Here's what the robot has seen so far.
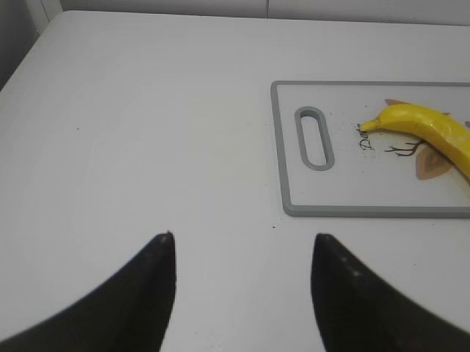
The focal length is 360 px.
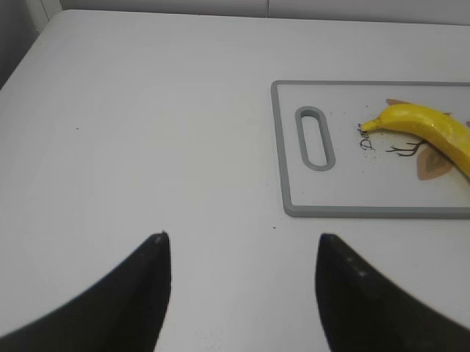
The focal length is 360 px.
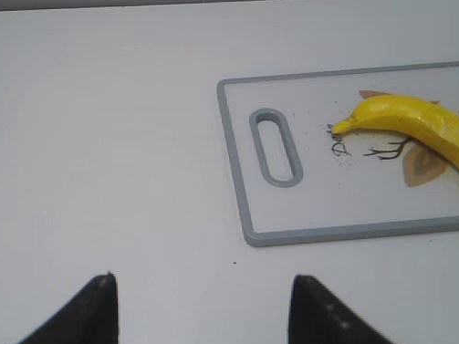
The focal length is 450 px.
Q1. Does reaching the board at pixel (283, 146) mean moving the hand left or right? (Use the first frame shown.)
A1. Right

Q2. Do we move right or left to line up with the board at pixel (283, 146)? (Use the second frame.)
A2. Right

